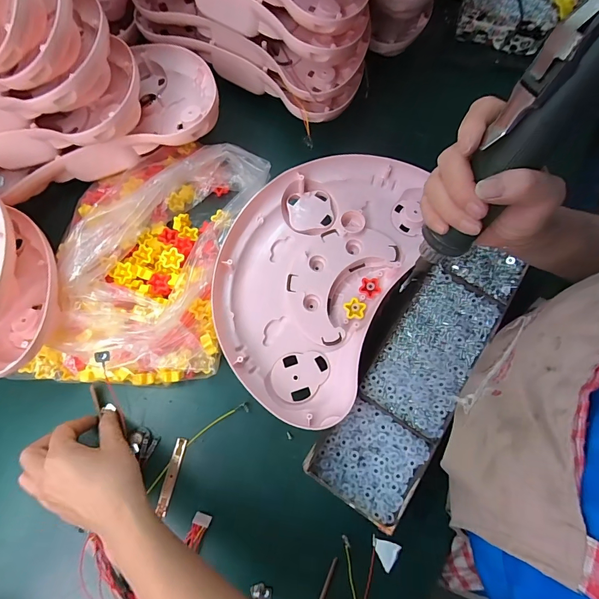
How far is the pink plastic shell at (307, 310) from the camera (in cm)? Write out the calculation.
Opposite edges: (388, 157), (274, 416)
Real size ≈ 34.0 cm
Size in the image = √((388 − 274)² + (416 − 157)²) = 283 px
Focal length ≈ 370 px
Distance = focal length × real size ÷ size in the image = 370 × 34.0 ÷ 283 = 44.5 cm
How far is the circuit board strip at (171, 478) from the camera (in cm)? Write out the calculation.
Opposite edges: (182, 437), (158, 517)
Real size ≈ 9.2 cm
Size in the image = √((182 − 158)² + (517 − 437)²) = 84 px
Distance = focal length × real size ÷ size in the image = 370 × 9.2 ÷ 84 = 40.5 cm
